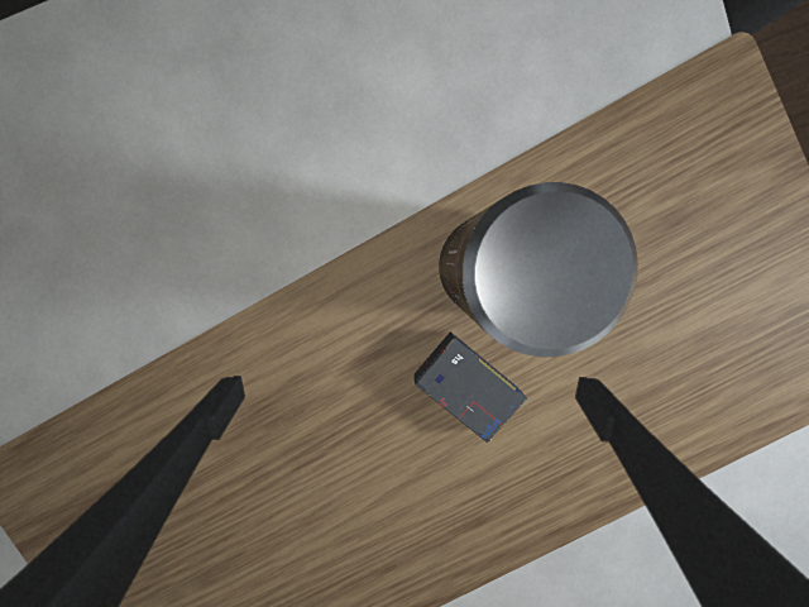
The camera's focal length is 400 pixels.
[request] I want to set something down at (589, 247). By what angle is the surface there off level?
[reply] Roughly 0 deg
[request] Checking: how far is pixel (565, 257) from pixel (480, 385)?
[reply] Roughly 5 in
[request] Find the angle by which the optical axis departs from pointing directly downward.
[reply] Roughly 6 deg
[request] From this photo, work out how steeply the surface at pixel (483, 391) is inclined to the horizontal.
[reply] Roughly 0 deg
